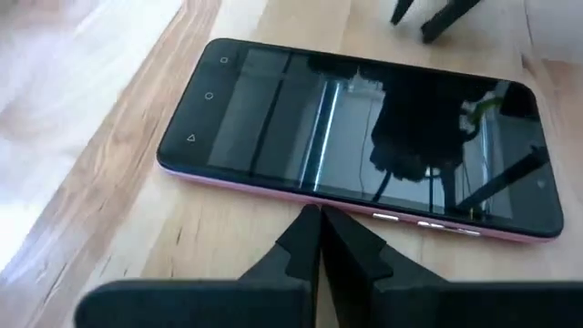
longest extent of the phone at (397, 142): 14.8 centimeters
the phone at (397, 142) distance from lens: 11.3 centimeters
